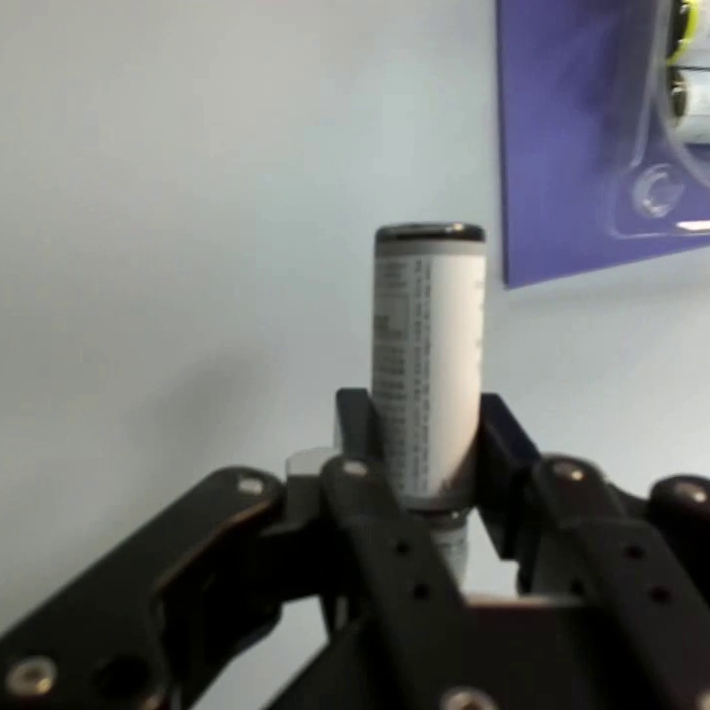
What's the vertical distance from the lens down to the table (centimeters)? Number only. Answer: 23.3
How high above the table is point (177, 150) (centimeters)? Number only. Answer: 0.0
